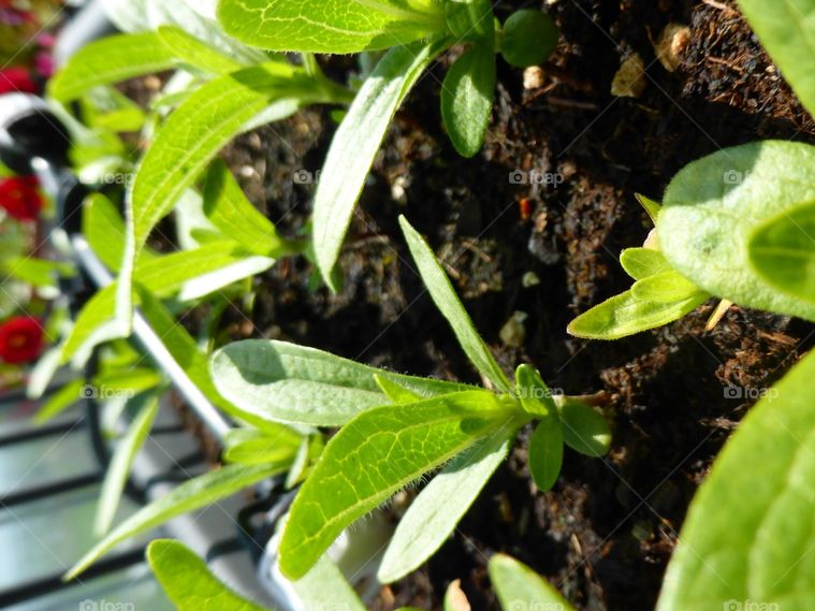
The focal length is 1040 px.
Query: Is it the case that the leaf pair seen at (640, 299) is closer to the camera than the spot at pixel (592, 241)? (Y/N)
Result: Y.
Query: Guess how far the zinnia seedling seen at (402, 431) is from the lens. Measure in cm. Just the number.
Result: 15.3
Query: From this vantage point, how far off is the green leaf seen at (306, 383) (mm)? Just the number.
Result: 173
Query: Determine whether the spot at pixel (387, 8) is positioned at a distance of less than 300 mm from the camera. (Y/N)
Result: Y.
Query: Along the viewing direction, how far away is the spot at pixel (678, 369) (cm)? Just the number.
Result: 16.9
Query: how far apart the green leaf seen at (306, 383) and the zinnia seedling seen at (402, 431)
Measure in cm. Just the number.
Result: 2.7
